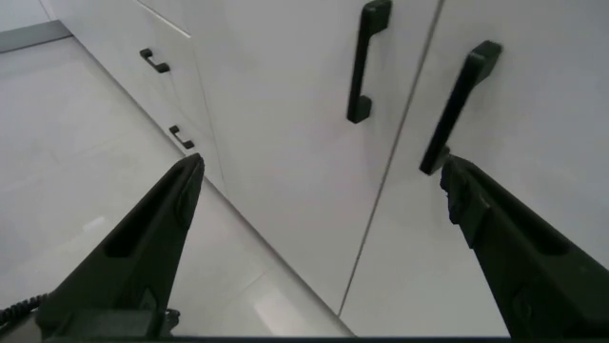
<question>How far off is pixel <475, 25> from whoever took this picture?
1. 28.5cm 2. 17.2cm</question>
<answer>2. 17.2cm</answer>
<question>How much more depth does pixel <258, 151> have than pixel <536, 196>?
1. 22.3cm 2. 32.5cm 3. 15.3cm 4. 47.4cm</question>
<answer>2. 32.5cm</answer>
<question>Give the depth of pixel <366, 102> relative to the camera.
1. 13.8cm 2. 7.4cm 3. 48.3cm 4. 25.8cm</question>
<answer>4. 25.8cm</answer>
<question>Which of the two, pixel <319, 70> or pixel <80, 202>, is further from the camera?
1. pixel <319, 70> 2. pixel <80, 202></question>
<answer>2. pixel <80, 202></answer>
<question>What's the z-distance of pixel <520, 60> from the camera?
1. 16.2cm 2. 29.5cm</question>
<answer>1. 16.2cm</answer>
